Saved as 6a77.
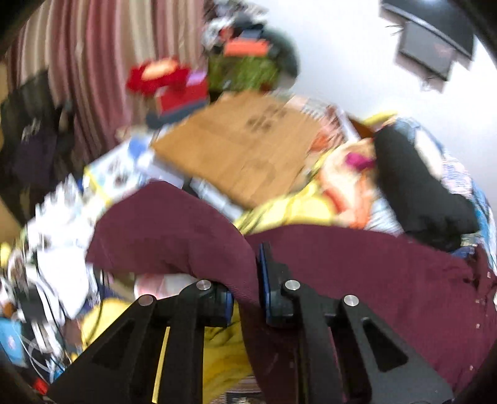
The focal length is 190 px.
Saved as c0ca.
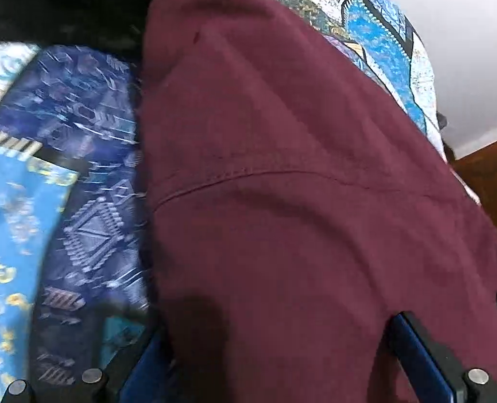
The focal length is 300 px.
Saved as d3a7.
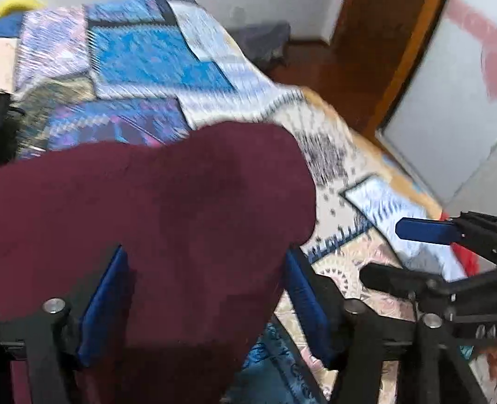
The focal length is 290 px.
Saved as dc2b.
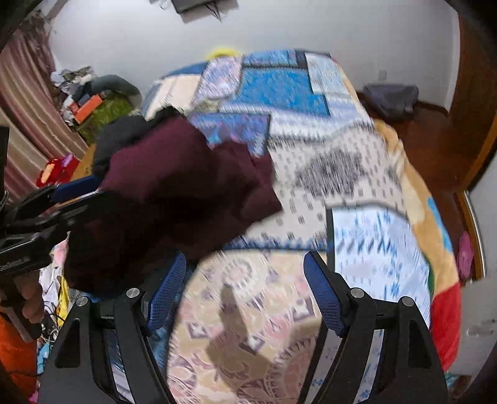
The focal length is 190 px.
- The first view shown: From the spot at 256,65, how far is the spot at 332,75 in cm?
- 56.4 centimeters
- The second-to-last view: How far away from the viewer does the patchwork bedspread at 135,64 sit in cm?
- 48.3 centimeters
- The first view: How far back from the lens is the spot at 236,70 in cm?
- 107.3 centimeters
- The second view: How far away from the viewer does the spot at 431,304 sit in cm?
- 11.5 centimeters
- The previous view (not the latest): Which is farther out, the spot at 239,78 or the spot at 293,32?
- the spot at 293,32
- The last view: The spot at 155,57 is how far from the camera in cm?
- 108.8 centimeters
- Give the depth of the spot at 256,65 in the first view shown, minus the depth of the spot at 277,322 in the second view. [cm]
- 96.1 centimeters
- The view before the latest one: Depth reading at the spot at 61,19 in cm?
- 45.1 centimeters
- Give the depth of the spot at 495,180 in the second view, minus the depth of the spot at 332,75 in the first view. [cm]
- 43.9 centimeters
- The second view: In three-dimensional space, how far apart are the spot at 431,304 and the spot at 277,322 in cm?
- 8.3 centimeters
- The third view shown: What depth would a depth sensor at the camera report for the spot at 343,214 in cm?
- 27.5 centimeters
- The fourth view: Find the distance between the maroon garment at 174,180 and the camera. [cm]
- 13.0 centimeters
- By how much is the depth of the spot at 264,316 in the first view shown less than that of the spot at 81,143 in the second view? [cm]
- 7.9 centimeters
